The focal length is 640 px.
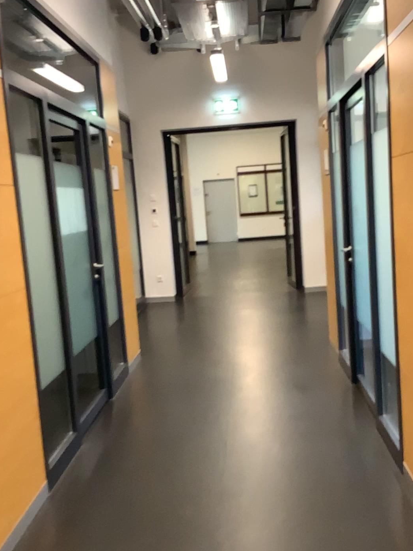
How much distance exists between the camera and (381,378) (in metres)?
4.02

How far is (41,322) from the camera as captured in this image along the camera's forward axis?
3512 mm

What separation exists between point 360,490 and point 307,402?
1354 millimetres

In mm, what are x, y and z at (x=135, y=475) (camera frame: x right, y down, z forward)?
(-376, 1067, 3395)

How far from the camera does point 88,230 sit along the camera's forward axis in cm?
464

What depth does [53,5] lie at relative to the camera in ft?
12.8

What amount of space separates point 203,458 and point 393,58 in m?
2.27

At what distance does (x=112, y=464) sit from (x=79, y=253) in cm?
156

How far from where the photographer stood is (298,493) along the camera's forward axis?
304 centimetres

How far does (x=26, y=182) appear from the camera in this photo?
10.9 ft

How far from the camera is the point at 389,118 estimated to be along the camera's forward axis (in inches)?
116

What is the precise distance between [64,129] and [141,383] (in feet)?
6.65

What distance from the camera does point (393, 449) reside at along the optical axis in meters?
3.44

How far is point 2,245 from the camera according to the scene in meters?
2.89

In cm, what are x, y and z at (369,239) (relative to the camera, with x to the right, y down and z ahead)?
(93, -21, 360)

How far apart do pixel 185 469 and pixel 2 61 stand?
2.25 metres

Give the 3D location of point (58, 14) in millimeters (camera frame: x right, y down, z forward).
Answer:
(-914, -1617, 3976)
